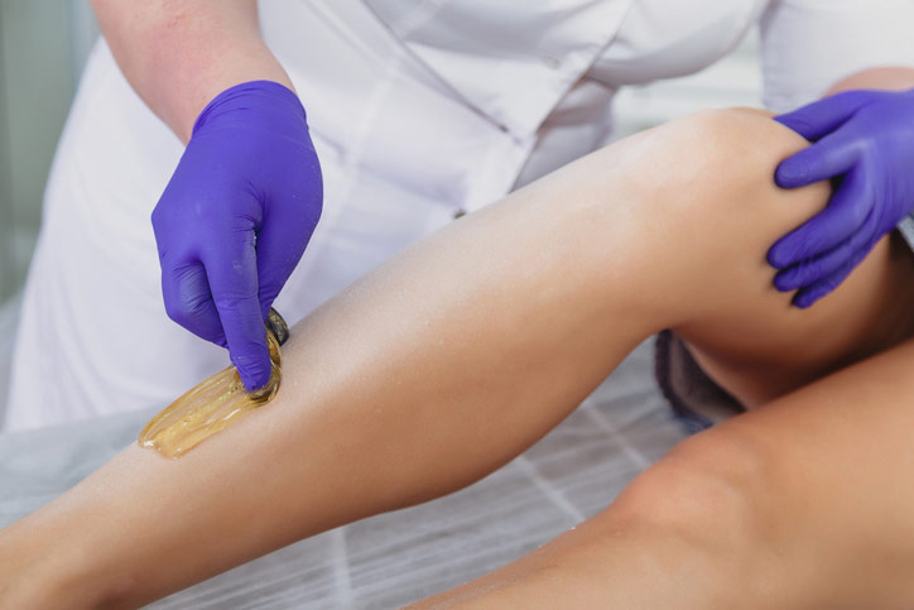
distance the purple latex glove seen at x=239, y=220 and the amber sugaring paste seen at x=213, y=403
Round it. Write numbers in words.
Ten centimetres.

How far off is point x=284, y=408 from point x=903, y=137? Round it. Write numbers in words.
Forty-five centimetres.

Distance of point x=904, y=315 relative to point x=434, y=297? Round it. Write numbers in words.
Thirty-six centimetres.

